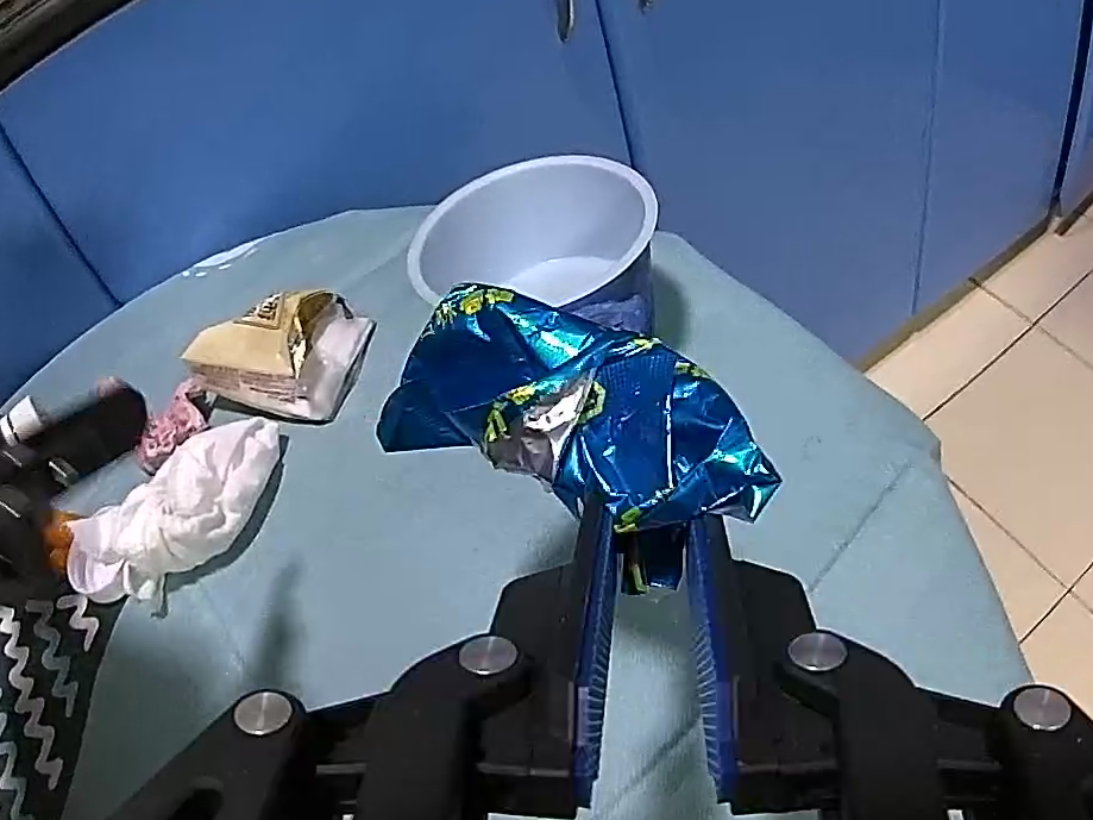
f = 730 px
Do you know how wide the shiny blue foil wrapper is in cm? -> It measures about 3.2cm.
how far away is the shiny blue foil wrapper from the camera in this shot
Answer in cm. -> About 12.6cm from the camera.
